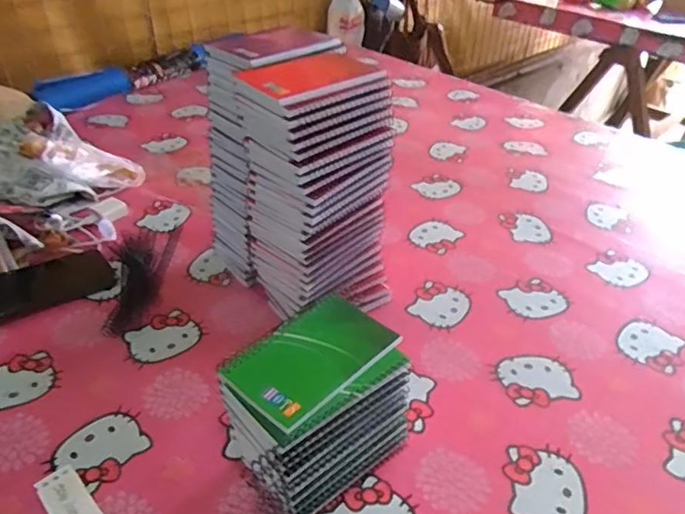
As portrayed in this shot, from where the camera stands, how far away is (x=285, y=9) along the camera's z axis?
1664mm

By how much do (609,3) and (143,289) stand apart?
2172 millimetres

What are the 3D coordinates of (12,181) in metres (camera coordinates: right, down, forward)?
(-0.475, -0.109, 0.849)

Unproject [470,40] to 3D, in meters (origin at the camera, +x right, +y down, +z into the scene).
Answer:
(0.514, -0.867, 2.275)

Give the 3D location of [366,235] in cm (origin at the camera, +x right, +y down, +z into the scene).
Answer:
(2.9, -2.5, 67.8)

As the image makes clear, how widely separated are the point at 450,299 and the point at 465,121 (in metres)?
0.59

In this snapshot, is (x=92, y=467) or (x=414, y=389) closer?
(x=92, y=467)

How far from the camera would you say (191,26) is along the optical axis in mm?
1488

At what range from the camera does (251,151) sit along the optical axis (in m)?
0.59

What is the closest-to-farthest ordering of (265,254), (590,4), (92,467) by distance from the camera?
(92,467)
(265,254)
(590,4)

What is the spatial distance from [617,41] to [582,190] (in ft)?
4.34

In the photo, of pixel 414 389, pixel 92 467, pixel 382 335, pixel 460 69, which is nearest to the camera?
pixel 382 335

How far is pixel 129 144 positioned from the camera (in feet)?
3.57

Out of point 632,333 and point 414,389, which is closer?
point 414,389

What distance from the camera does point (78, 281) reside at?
729 mm

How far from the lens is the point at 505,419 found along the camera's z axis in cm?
57.6

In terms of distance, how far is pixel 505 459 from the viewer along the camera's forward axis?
539 mm

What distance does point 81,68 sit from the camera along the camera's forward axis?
1.44m

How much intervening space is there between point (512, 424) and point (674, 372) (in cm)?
21.4

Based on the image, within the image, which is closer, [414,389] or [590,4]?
[414,389]

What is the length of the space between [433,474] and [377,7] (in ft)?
5.15

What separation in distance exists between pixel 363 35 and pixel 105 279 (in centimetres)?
131.3

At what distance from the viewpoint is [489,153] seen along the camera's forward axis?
1068 millimetres
